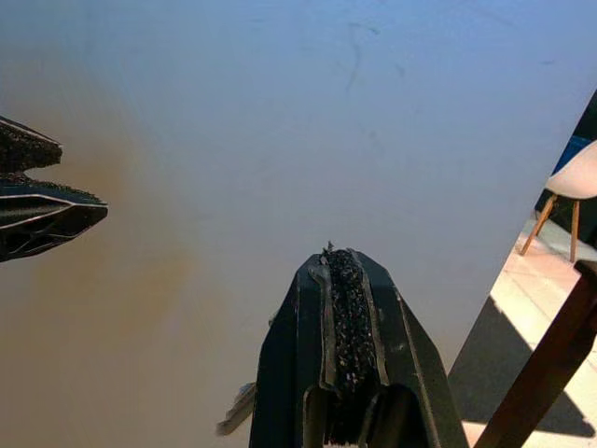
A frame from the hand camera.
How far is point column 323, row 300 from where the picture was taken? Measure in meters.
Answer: 0.083 m.
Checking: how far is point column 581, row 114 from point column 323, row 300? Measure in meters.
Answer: 0.243 m.
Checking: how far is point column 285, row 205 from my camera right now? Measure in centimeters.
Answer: 26.6 cm.
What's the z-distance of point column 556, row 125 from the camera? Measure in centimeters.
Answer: 23.9 cm.
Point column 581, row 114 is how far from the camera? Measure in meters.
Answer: 0.236 m.
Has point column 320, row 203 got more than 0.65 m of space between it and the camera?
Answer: No.
